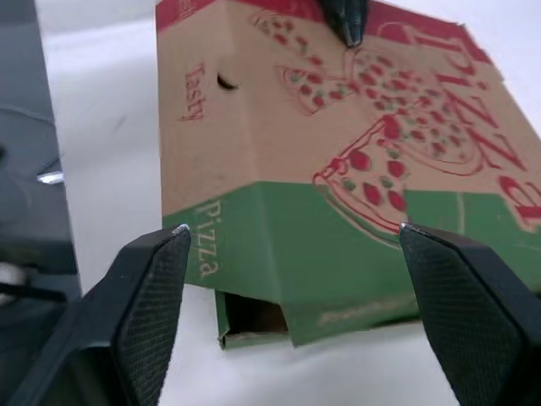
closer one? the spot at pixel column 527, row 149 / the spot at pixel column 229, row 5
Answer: spot at pixel column 229, row 5
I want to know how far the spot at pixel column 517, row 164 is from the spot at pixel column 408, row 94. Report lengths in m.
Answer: 0.077
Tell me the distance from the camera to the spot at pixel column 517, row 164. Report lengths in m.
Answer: 0.206
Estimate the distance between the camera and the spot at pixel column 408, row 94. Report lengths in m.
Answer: 0.205
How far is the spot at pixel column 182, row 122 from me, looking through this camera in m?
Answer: 0.162
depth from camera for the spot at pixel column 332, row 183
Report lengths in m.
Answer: 0.145
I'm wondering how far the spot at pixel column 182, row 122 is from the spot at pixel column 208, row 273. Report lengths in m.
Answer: 0.075
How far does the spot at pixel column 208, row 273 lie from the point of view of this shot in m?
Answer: 0.125
